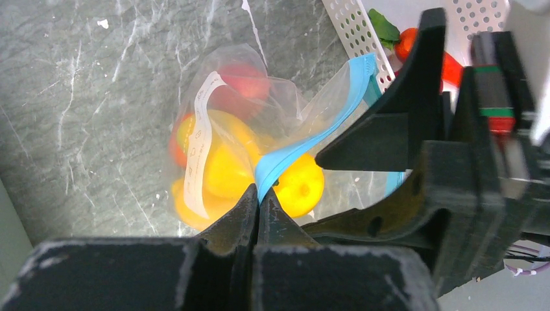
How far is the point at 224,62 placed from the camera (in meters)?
0.37

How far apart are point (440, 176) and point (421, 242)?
35 millimetres

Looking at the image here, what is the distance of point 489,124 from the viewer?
8.4 cm

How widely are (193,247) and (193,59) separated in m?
0.37

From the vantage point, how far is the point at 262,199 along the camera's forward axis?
11.8 cm

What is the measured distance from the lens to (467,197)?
7.3 cm

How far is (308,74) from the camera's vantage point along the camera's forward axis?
40.1 cm

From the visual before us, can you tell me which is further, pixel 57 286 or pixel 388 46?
pixel 388 46

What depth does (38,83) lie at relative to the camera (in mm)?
325

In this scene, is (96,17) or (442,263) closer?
(442,263)

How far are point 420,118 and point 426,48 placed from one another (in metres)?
0.04

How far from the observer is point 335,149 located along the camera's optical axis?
0.19 metres

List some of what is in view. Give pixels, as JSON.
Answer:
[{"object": "teal-blue zipper strip", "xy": [305, 146]}]

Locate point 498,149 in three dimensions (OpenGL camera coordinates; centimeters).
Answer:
(6.6, 0.2, -8.1)

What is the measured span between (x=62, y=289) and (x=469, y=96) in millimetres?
114

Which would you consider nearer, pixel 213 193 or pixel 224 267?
pixel 224 267

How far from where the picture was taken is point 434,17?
12.7 cm

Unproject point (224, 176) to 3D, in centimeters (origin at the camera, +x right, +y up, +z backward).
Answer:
(-3.9, -1.5, -21.7)
